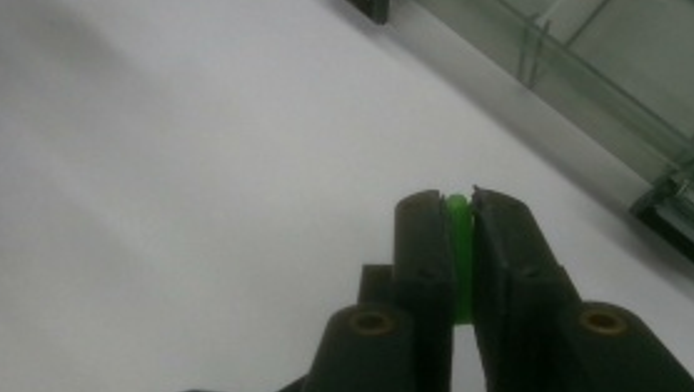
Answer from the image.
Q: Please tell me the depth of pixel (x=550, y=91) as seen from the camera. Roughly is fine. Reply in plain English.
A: Roughly 14 centimeters from the viewpoint.
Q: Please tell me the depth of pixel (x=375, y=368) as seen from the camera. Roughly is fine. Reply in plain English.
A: I'd say 6 centimeters.
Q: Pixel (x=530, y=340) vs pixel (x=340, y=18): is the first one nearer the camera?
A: Yes.
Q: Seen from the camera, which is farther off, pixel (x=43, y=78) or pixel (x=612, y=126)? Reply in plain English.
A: Probably pixel (x=43, y=78).
